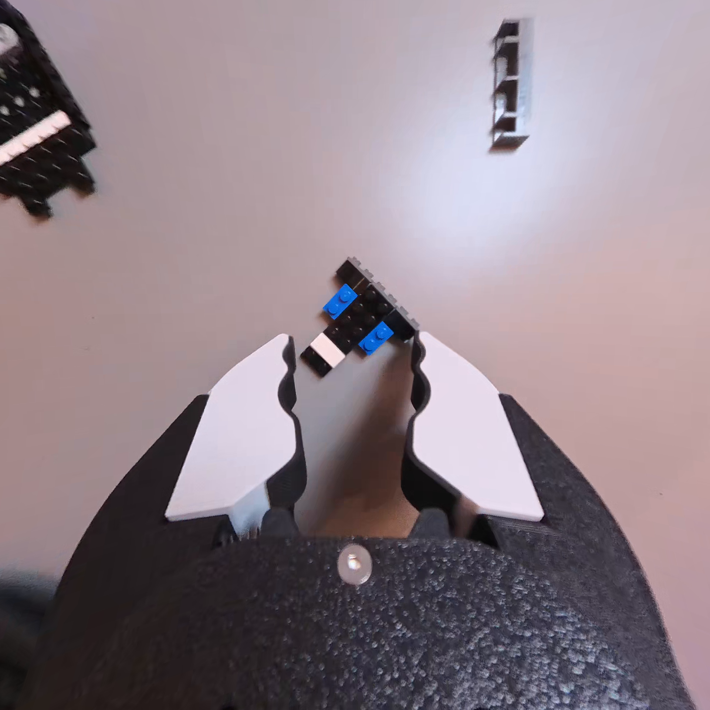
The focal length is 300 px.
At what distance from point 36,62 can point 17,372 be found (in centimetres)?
14.1

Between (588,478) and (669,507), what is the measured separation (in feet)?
0.162

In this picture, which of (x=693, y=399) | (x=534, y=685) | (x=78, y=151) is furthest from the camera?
(x=693, y=399)

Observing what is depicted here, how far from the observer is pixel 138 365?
5.91 inches

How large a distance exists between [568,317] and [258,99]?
183 millimetres

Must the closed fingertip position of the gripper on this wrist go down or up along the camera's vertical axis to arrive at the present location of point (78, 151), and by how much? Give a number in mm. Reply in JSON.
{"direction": "up", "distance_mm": 84}

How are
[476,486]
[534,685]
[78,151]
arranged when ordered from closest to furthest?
[534,685] → [476,486] → [78,151]

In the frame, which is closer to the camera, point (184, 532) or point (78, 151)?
point (184, 532)

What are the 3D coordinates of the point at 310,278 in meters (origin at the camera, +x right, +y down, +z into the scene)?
(-0.022, -0.038, 0.147)

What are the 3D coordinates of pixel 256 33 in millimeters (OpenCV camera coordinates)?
(-45, -146, 135)

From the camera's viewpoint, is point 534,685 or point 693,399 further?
point 693,399

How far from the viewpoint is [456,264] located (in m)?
0.147

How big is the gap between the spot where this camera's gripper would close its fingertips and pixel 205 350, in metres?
0.075

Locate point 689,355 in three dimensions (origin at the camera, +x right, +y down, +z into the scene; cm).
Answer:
(17.2, 0.0, 15.4)

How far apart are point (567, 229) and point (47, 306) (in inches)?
10.16

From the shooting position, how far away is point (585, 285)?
0.149m

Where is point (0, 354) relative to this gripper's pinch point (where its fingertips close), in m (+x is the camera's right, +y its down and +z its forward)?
(-0.176, 0.008, 0.004)

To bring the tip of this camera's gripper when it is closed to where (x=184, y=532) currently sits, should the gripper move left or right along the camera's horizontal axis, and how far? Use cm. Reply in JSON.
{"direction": "left", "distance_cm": 3.3}

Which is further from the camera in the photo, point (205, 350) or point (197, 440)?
point (205, 350)

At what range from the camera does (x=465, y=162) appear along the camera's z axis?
0.142 meters

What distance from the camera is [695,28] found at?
137mm

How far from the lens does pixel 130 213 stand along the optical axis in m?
0.142

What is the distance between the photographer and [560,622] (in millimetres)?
43

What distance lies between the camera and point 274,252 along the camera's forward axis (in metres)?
0.146

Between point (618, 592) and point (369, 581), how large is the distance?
0.137ft

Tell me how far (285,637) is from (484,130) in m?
0.190

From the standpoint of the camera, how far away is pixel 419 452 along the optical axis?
0.073 metres
